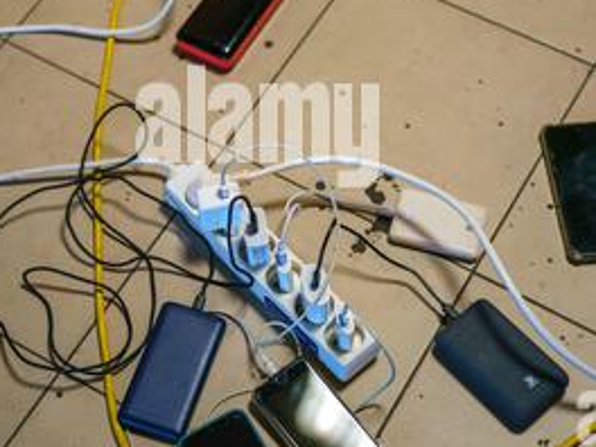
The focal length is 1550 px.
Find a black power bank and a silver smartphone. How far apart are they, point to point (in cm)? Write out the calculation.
Black power bank: pixel (170, 371), depth: about 153.6 cm
Silver smartphone: pixel (321, 434), depth: about 149.6 cm
Gap in the image plane: about 15.8 cm
Depth gap = 153.6 - 149.6 = 4.0 cm
Total distance = sqrt(gap in the image plane^2 + depth gap^2) = sqrt(15.8^2 + 4.0^2) = 16.3 cm
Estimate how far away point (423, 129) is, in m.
1.672
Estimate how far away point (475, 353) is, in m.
1.528
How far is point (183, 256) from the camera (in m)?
1.618
